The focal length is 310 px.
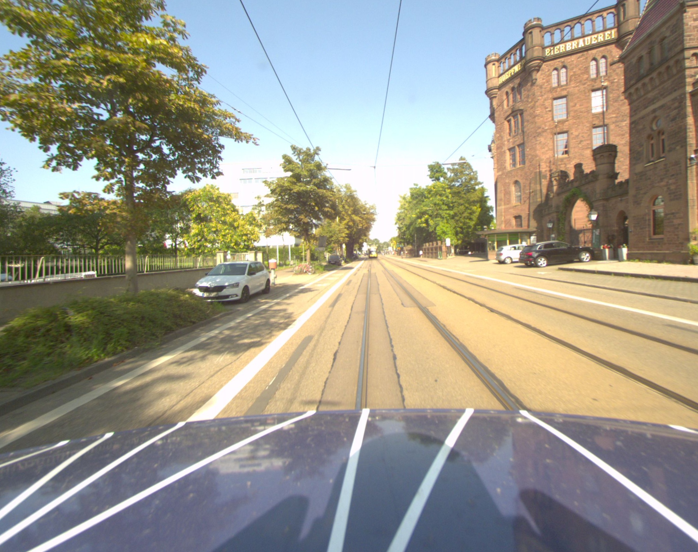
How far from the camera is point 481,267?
25438mm

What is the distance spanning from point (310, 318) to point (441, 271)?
1557 cm

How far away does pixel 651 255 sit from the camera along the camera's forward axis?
49.3 feet

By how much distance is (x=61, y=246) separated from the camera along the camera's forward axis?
3002 centimetres

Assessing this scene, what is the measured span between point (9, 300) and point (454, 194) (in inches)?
2500

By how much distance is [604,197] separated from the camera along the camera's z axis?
61.4 feet

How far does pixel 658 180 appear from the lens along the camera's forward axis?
1440 centimetres

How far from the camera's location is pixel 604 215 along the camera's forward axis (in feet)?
61.7

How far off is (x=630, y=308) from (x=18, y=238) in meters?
46.9

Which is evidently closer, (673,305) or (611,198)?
(673,305)

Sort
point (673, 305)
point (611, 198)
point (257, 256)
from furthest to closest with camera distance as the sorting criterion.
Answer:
point (257, 256), point (611, 198), point (673, 305)

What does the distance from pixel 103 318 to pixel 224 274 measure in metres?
6.76

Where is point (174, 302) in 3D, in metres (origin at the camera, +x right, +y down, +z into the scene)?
(-4.10, 0.61, 7.59)

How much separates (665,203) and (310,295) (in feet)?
58.3

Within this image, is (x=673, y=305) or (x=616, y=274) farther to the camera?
(x=616, y=274)

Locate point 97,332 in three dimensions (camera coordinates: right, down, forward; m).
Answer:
(-4.25, 0.94, 5.54)

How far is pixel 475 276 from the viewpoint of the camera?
1710 centimetres

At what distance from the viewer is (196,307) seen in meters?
8.38

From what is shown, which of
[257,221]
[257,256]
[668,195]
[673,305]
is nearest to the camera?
[673,305]

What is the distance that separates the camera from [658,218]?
14.9 metres

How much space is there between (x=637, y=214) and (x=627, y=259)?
2569mm

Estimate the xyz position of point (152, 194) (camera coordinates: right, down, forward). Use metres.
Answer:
(-4.99, -2.09, 8.02)
